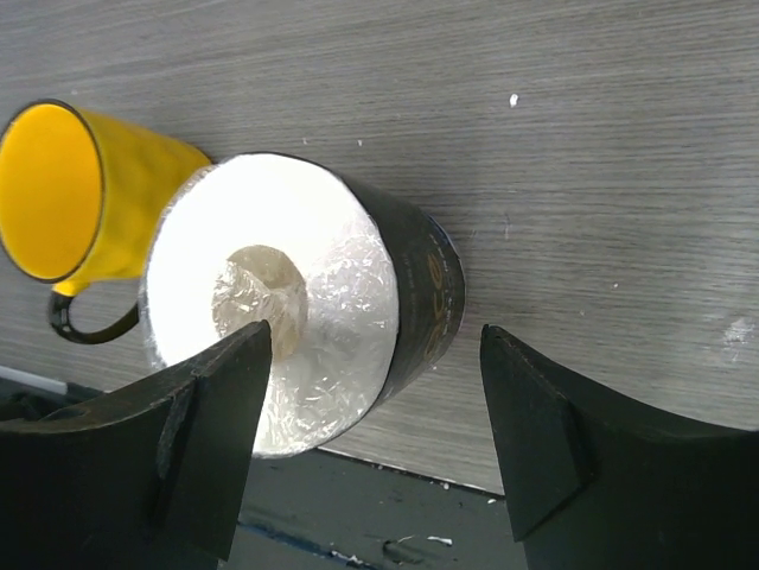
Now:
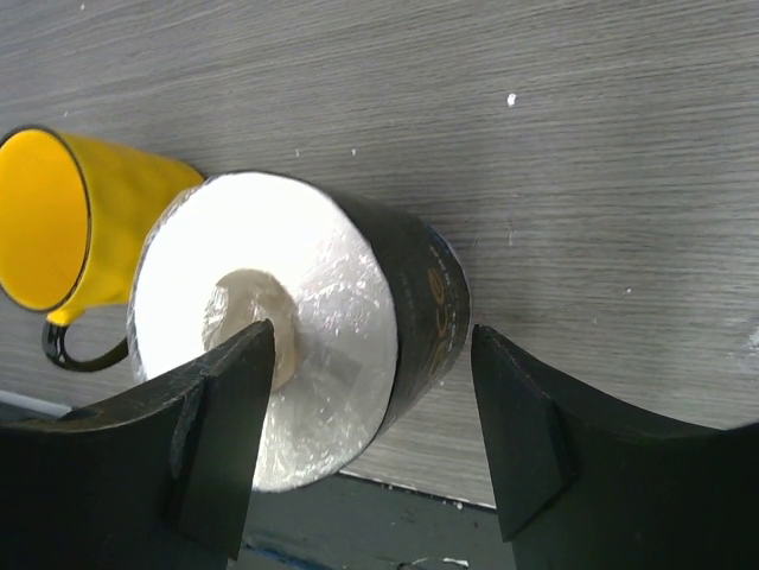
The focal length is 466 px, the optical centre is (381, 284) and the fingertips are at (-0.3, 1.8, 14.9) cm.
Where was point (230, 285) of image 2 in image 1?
[240, 260]
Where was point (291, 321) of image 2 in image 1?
[298, 296]
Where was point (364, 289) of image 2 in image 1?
[370, 267]
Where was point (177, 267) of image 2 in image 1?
[191, 241]
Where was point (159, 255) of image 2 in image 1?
[172, 230]
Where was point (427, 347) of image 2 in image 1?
[424, 327]
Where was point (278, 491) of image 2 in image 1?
[279, 455]
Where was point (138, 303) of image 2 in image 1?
[150, 273]
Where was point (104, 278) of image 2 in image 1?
[114, 251]
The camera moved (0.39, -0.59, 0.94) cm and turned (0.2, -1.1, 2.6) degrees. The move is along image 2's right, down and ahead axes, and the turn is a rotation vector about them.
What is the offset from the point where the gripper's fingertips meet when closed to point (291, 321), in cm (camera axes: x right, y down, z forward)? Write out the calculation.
Same point in image 1: (298, 296)
Lens distortion: small
With the camera's turn undone = (298, 296) rotated by (-0.2, 1.1, -2.6) degrees = (308, 301)
Parallax in y = 301 - 321 = -20 px
Pixels from centre = 301 - 284 = 17 px
Depth = (focal length · move down - pixels from centre · move ahead) / parallax = (466 · (-0.59) - 17 · 0.94) / (-20) = (-274.94 - 15.98) / (-20) = -290.92 / (-20) = 14.5 cm
Right of the camera = (x - centre x) · depth / focal length = (291 - 381) · 14.5 / 466 = -2.8 cm
Down from the camera = (y - centre y) · depth / focal length = (321 - 284) · 14.5 / 466 = 1.2 cm
From the fingertips = (right, down, depth) - fingertips = (-2.8, 1.2, 14.5) - (-0.3, 1.8, 14.9) = (-2.5, -0.6, -0.4) cm
Between the fingers? maybe
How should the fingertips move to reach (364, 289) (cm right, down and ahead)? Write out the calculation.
Same point in image 1: (370, 267)
Lens distortion: small
With the camera's turn undone = (370, 267) rotated by (-0.2, 1.1, -2.6) degrees = (378, 269)
Parallax in y = 269 - 289 = -20 px
Pixels from centre = 269 - 284 = -15 px
Depth = (focal length · move down - pixels from centre · move ahead) / parallax = (466 · (-0.59) - (-15) · 0.94) / (-20) = (-274.94 - (-14.1)) / (-20) = -260.84 / (-20) = 13.0 cm
Right of the camera = (x - centre x) · depth / focal length = (364 - 381) · 13.0 / 466 = -0.5 cm
Down from the camera = (y - centre y) · depth / focal length = (289 - 284) · 13.0 / 466 = 0.1 cm
From the fingertips = (right, down, depth) - fingertips = (-0.5, 0.1, 13.0) - (-0.3, 1.8, 14.9) = (-0.2, -1.7, -1.9) cm
Between the fingers? no
